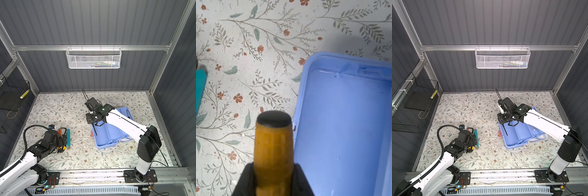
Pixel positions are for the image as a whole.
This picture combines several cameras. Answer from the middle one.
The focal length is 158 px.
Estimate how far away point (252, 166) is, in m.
0.09
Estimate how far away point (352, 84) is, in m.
0.25
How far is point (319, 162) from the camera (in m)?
0.25
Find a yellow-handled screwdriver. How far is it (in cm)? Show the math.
Location: (273, 137)
Endpoints: (253, 167), (292, 169)
Apparent size = √((292 - 253)² + (169 - 167)²) = 39 px
Physical size ≈ 2.0 cm
Depth = focal length × physical size / apparent size = 158 × 2.0 / 39 = 8.1 cm
